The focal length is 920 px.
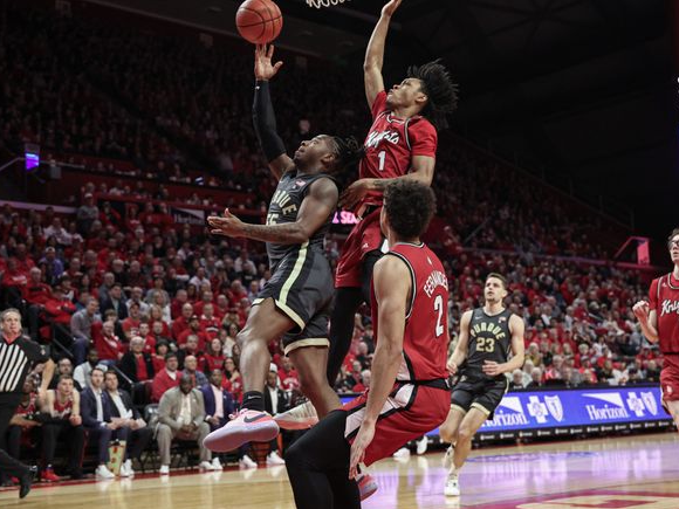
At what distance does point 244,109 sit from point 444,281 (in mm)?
23274

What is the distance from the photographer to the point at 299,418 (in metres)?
5.09

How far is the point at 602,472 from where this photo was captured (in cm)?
991

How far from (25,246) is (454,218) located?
14.3 metres

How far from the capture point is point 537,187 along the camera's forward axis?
3168cm

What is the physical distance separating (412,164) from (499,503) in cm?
327

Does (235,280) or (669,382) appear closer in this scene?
(669,382)

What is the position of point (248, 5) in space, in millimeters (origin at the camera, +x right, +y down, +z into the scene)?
(-572, -1573, 5766)

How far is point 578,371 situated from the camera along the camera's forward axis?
721 inches

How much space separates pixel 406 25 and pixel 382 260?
2813cm

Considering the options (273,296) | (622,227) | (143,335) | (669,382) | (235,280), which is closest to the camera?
(273,296)

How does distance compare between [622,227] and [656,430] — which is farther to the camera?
[622,227]

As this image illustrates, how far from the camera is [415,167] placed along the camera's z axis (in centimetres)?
542

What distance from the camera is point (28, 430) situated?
1156 centimetres

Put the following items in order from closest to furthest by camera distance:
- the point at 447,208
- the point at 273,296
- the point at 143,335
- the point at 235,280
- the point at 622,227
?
1. the point at 273,296
2. the point at 143,335
3. the point at 235,280
4. the point at 447,208
5. the point at 622,227

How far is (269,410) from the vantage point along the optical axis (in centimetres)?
1310

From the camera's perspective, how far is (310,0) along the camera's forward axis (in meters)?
7.51

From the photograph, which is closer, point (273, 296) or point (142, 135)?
point (273, 296)

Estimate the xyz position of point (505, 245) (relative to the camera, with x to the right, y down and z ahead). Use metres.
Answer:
(4.79, -0.27, 26.52)

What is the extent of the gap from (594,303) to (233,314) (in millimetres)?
11716

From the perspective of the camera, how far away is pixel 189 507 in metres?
7.82

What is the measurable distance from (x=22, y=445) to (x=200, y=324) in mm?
3792

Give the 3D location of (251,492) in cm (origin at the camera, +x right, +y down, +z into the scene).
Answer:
(-87, 233, 906)
